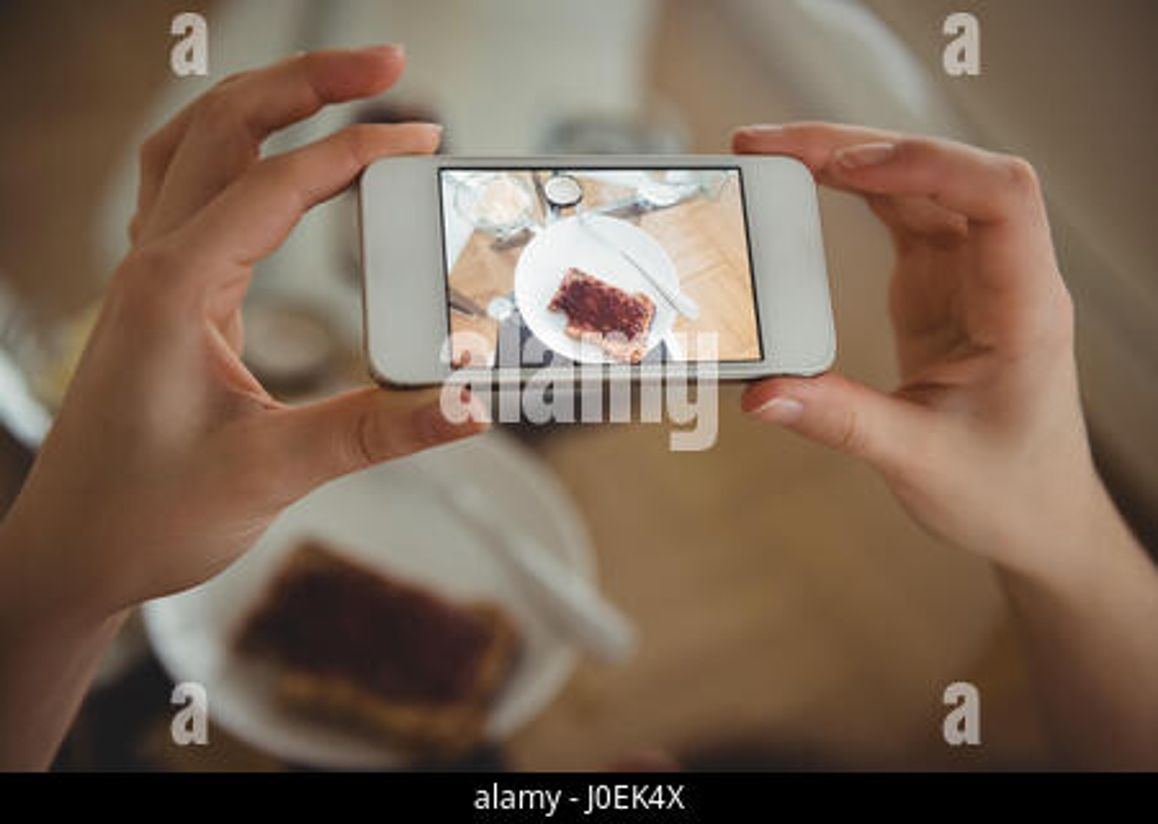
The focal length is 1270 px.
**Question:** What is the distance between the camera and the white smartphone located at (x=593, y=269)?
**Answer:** 378 mm

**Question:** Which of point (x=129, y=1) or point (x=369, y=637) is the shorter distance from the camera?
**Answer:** point (x=369, y=637)

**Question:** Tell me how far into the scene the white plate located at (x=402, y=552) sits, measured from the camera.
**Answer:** 506 mm

